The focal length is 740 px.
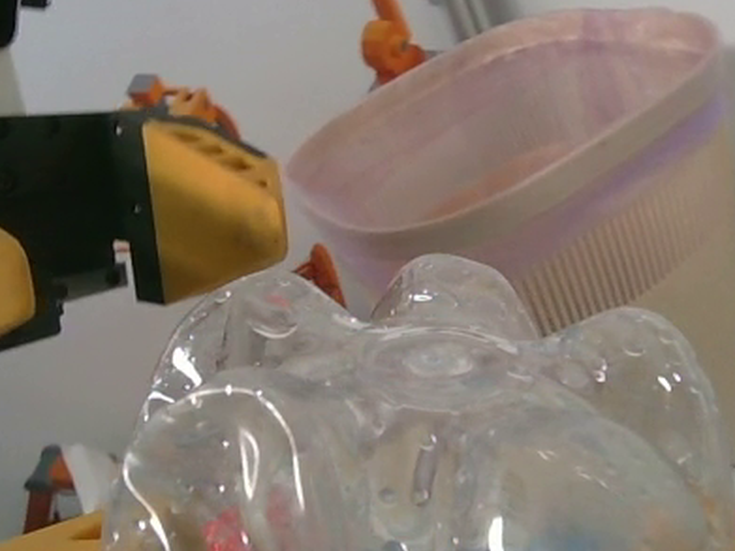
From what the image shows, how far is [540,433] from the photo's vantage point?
5.7 cm

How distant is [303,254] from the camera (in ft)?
2.804

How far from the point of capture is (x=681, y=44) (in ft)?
1.431

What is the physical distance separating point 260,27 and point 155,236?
1.880 ft

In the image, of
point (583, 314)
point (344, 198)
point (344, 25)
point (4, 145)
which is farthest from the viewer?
point (344, 25)

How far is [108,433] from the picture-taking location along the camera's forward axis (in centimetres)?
80.6

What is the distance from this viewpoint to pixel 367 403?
0.201 ft

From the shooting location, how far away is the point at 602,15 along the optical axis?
0.493m

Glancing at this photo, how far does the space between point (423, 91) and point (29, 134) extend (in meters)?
0.381

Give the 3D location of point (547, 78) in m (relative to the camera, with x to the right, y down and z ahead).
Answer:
(0.140, -0.153, 0.563)

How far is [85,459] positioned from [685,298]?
0.544m

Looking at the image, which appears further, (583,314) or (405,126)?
(405,126)

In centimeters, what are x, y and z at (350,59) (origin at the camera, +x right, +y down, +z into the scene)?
(-1.8, -23.8, 81.4)

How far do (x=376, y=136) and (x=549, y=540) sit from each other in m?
0.520

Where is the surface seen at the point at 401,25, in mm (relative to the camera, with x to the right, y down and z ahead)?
(39, -282, 829)

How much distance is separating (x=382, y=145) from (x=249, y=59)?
27.3 cm

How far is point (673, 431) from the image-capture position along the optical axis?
0.064 meters

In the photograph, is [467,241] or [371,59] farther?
[371,59]

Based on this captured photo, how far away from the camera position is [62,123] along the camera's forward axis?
9.21 inches

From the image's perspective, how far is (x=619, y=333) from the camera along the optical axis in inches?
2.77

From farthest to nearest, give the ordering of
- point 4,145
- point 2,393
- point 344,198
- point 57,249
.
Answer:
point 2,393 → point 344,198 → point 57,249 → point 4,145
